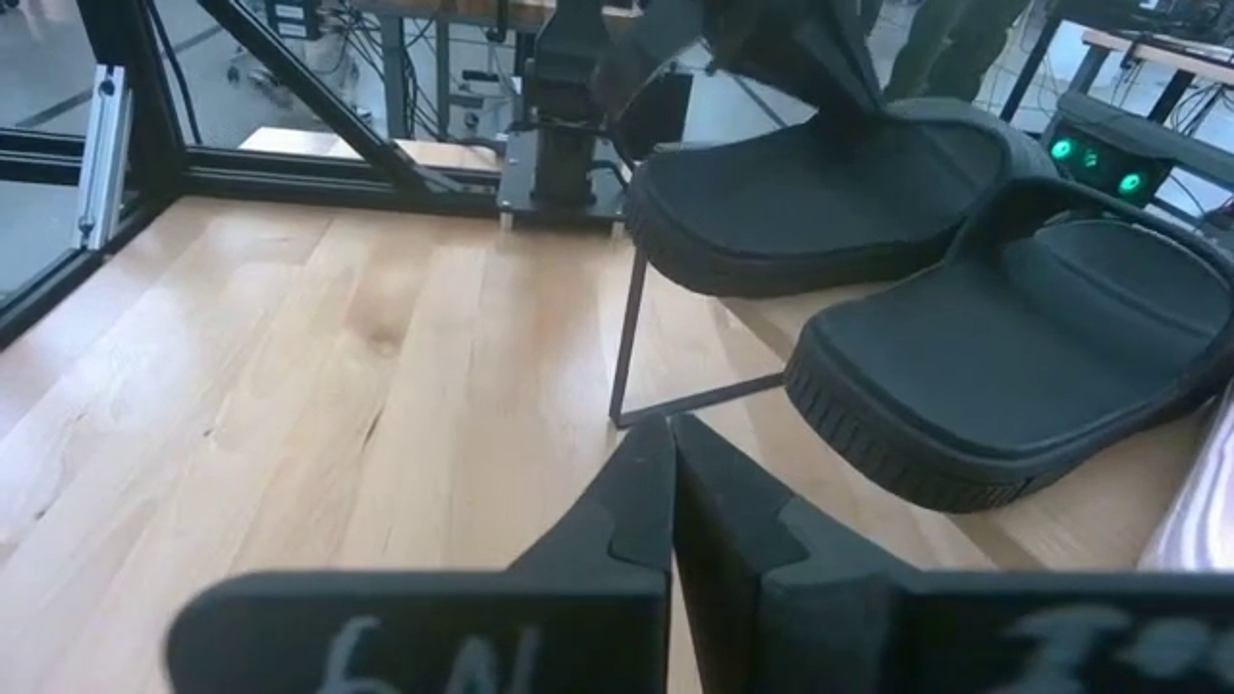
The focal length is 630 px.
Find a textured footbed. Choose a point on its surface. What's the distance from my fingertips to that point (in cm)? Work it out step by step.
Where the fingertips would meet: at (677, 453), depth ≈ 10.9 cm
Textured footbed: at (785, 213), depth ≈ 25.2 cm
Ahead = object depth - fingertip depth = 25.2 - 10.9 = 14.3 cm
Right of the fingertips ≈ 5.8 cm
Down from the fingertips ≈ -7.2 cm
Straight-line distance = √(ahead² + right² + down²) = √(14.3² + 5.8² + (-7.2)²) = 17.0 cm
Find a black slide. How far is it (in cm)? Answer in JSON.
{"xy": [970, 376], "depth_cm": 18.1}
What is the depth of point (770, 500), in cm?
7.2
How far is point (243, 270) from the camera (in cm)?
48.1
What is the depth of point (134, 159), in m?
0.518
